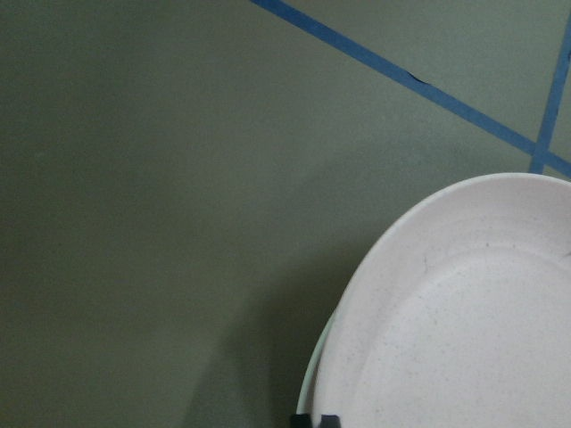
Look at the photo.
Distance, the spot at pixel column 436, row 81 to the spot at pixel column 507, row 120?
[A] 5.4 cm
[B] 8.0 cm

A

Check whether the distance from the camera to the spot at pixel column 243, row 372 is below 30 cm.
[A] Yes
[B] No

A

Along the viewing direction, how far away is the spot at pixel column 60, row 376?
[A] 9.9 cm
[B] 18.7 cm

B

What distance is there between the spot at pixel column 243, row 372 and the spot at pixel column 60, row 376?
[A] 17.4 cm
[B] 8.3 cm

B

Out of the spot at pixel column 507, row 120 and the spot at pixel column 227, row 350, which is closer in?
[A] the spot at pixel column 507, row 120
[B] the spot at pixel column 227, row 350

B

